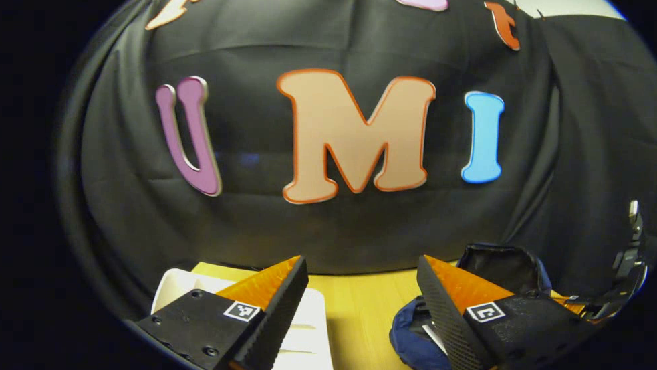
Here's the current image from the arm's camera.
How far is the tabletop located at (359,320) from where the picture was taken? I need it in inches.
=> 16.4 inches.
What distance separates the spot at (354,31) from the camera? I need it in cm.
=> 35.9 centimetres or so.
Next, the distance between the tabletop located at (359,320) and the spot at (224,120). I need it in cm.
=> It's about 59.5 centimetres.
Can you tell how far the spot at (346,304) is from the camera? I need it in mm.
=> I'd say 476 millimetres.
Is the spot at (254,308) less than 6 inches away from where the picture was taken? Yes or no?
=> yes
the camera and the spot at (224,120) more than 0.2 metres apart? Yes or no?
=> yes
